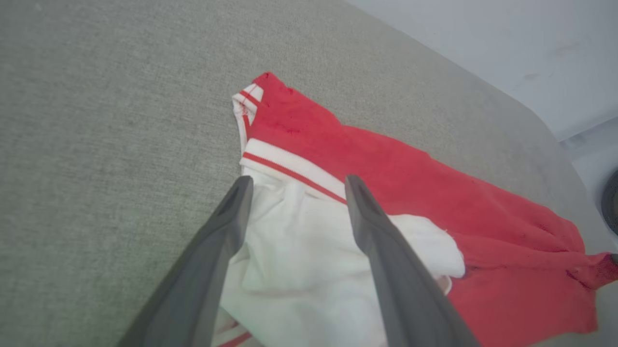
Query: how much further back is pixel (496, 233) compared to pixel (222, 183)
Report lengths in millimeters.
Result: About 78 mm.
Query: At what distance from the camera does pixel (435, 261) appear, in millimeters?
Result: About 152 mm.
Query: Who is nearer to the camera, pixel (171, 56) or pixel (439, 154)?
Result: Pixel (171, 56).
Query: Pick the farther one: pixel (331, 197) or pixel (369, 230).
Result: Pixel (331, 197).
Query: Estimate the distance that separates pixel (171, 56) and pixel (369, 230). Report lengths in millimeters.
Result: About 178 mm.
